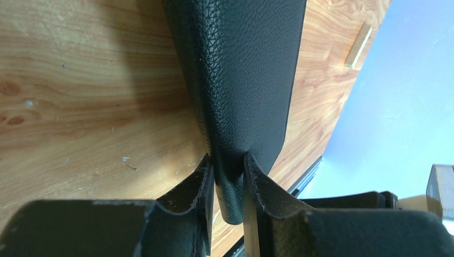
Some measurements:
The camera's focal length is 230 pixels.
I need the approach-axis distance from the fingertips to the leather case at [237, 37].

Something like 1.0 cm.

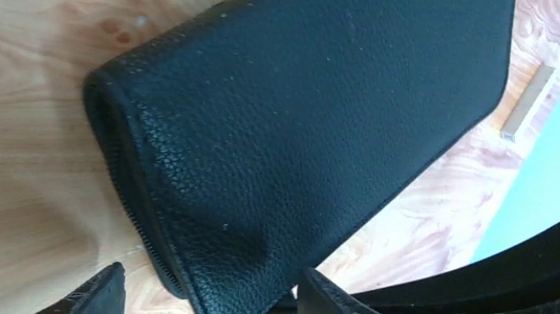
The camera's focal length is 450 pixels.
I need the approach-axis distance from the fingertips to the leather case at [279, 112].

Something like 3.6 cm.

